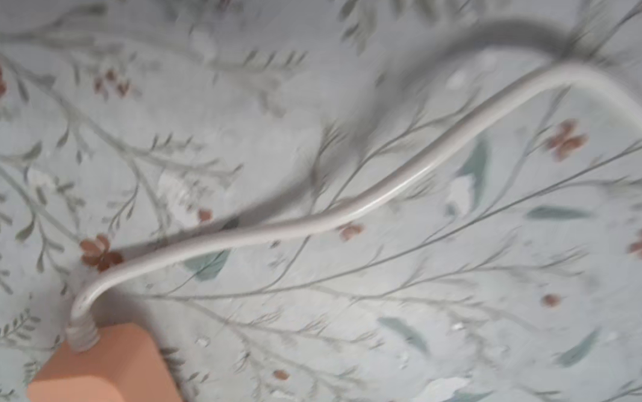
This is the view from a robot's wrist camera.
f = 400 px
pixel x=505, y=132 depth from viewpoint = 166 millimetres
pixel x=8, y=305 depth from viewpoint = 163 millimetres
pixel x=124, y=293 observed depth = 168 millimetres
